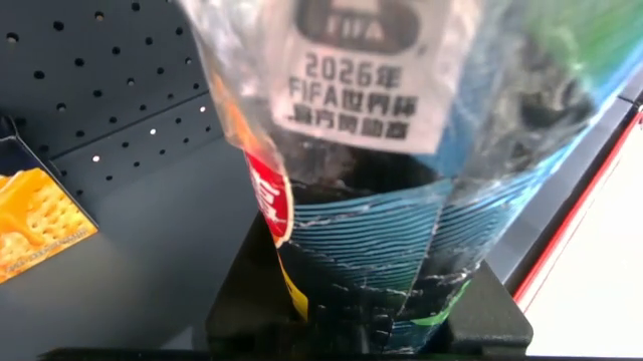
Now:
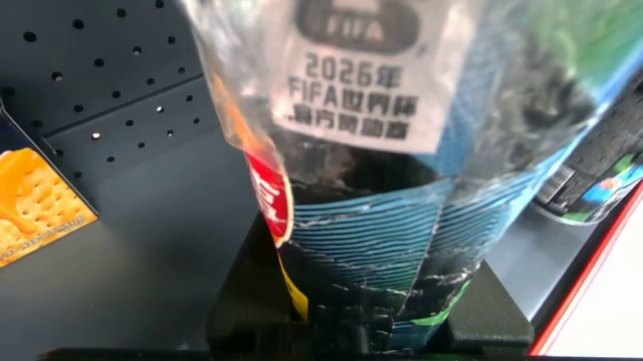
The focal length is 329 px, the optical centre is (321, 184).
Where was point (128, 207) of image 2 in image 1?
[125, 220]
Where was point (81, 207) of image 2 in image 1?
[83, 220]
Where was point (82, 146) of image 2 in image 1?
[84, 167]
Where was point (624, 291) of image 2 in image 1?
[585, 277]
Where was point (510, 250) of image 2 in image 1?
hidden
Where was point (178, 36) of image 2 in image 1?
[166, 67]
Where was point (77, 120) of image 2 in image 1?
[79, 144]
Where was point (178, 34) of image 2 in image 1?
[166, 65]
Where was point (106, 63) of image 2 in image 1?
[104, 94]
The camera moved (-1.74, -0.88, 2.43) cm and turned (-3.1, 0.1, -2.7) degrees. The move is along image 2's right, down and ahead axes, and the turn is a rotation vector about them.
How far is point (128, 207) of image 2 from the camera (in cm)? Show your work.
In image 1: (125, 220)
Lens distortion: small
Without the rotation = (125, 220) rotated by (3.1, -0.1, 2.7) degrees = (124, 193)
Disparity in y = 193 - 207 = -14 px
Pixels from centre = 193 - 184 = 9 px
Depth = (focal length × move down - pixels from centre × move ahead) / disparity = (329 × (-0.88) - 9 × 2.43) / (-14) = (-289.52 - 21.87) / (-14) = -311.39 / (-14) = 22.2 cm
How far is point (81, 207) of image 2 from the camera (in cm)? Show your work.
In image 1: (83, 220)
Lens distortion: small
Without the rotation = (83, 220) rotated by (3.1, -0.1, 2.7) degrees = (82, 191)
Disparity in y = 191 - 207 = -16 px
Pixels from centre = 191 - 184 = 7 px
Depth = (focal length × move down - pixels from centre × move ahead) / disparity = (329 × (-0.88) - 7 × 2.43) / (-16) = (-289.52 - 17.01) / (-16) = -306.53 / (-16) = 19.2 cm
